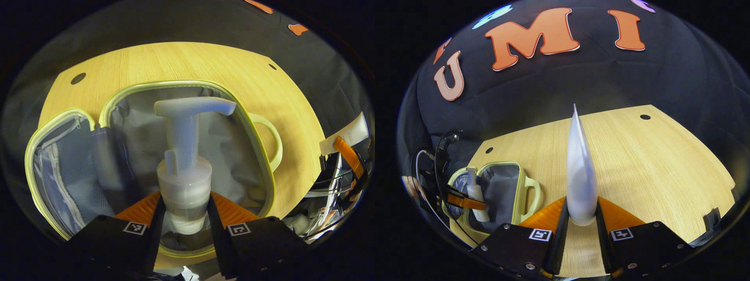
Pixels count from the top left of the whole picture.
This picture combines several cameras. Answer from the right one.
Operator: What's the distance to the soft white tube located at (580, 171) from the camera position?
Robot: 0.100 meters
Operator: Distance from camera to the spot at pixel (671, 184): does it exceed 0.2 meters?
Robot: yep
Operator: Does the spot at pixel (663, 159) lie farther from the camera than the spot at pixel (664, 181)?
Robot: yep
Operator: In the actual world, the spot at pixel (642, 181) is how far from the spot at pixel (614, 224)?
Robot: 0.288 meters
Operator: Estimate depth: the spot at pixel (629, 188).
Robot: 0.286 meters
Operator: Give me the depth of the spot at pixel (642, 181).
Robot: 0.289 meters
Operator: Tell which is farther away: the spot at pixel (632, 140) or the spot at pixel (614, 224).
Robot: the spot at pixel (632, 140)
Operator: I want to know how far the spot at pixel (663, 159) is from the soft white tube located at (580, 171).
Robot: 0.389 meters
